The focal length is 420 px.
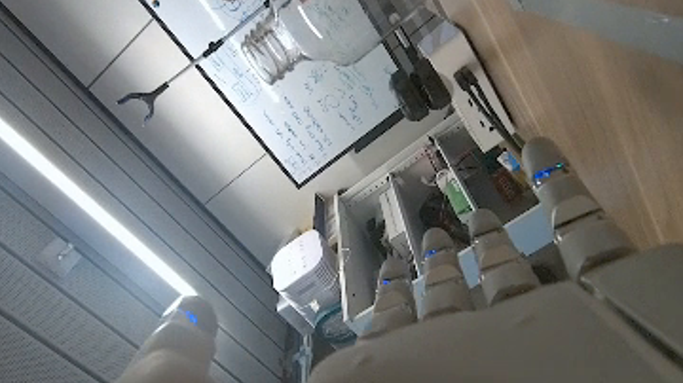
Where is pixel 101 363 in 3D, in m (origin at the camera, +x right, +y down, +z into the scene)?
(-0.927, 0.610, 1.570)

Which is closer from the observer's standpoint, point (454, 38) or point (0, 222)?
point (454, 38)

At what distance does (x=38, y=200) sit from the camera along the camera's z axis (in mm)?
1688

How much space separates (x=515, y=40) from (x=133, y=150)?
246.4 centimetres

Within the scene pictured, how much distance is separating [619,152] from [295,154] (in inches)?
80.70

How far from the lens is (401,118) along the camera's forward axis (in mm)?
2179

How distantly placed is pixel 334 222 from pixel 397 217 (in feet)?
1.29

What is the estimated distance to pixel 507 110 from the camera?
52.3 cm

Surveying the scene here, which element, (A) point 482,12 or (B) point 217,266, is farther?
(B) point 217,266

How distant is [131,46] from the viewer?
2234mm

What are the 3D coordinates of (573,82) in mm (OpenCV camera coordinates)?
(139, -60, 259)

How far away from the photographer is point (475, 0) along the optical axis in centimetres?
37.3

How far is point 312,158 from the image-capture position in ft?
7.43

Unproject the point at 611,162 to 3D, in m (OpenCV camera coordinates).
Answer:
(0.172, -0.017, 0.275)

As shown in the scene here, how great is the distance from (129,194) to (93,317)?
72.2 centimetres

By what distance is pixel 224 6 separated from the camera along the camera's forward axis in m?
1.94

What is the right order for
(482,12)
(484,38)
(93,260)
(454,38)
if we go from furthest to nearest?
(93,260) > (454,38) > (484,38) > (482,12)

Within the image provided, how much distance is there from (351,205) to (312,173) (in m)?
0.34

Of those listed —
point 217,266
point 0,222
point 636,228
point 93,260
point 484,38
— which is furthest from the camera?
point 217,266

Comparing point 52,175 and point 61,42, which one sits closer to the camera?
point 52,175

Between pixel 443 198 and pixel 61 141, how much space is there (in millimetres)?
1878

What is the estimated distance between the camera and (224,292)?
2.42 meters

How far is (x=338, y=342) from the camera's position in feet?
7.07
